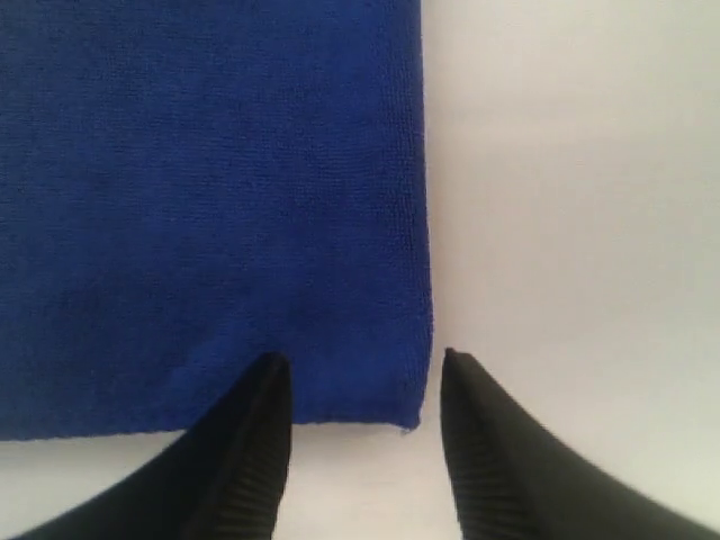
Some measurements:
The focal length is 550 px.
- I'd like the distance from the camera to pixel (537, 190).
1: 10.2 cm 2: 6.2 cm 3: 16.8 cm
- 3: 16.8 cm
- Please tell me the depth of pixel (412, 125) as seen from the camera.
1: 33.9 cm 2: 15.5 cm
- 2: 15.5 cm
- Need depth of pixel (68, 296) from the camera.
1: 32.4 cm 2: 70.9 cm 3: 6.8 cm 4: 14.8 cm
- 4: 14.8 cm
